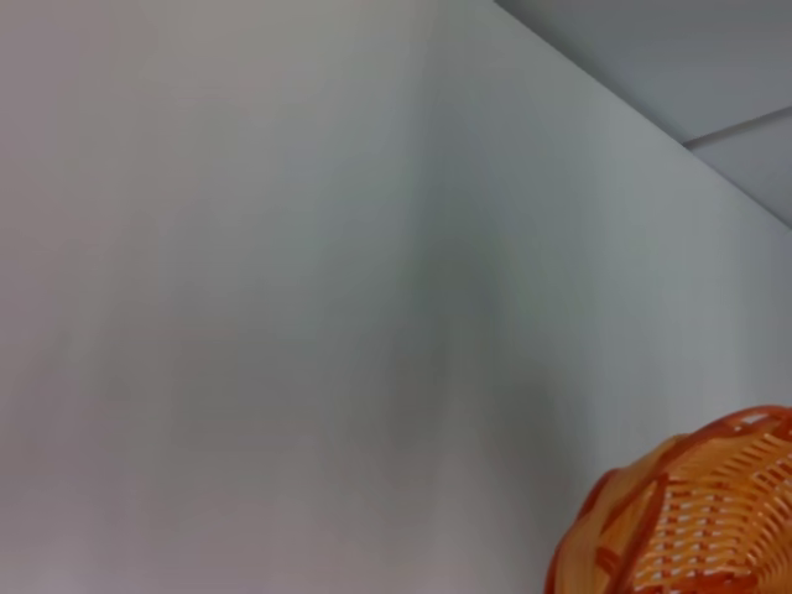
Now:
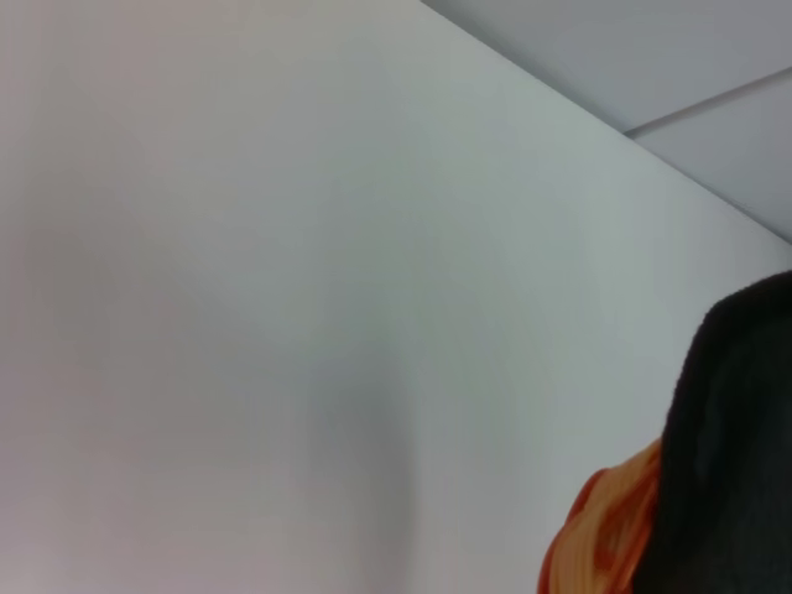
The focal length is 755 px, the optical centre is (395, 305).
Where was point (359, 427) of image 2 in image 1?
[431, 412]
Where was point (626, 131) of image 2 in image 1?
[685, 142]
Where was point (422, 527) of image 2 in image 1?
[485, 512]
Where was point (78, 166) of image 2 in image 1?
[192, 149]
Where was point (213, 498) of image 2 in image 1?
[299, 468]
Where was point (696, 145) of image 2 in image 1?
[752, 159]
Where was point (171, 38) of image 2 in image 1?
[276, 34]
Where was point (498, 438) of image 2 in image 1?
[557, 432]
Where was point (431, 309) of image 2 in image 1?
[499, 304]
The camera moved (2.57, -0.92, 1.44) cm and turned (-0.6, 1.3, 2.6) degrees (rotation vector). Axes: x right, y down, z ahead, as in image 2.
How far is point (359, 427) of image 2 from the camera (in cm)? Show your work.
Same point in image 1: (431, 412)
Lens distortion: small
With the camera's turn undone = (431, 412) rotated by (0.6, -1.3, -2.6) degrees = (418, 403)
Disparity in x = 418 − 359 = 59 px
Pixels from centre = 418 − 395 = 23 px
Depth = (focal length × move right − pixels from centre × move ahead) ÷ disparity = (755 × 2.57 − 23 × 1.44) ÷ 59 = (1940.35 − 33.12) ÷ 59 = 1907.23 ÷ 59 = 32.3 cm
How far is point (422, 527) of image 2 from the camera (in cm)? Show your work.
Same point in image 1: (485, 512)
Lens distortion: small
With the camera's turn undone = (485, 512) rotated by (0.6, -1.3, -2.6) degrees = (477, 499)
Disparity in x = 477 − 422 = 55 px
Pixels from centre = 477 − 395 = 82 px
Depth = (focal length × move right − pixels from centre × move ahead) ÷ disparity = (755 × 2.57 − 82 × 1.44) ÷ 55 = (1940.35 − 118.08) ÷ 55 = 1822.27 ÷ 55 = 33.1 cm
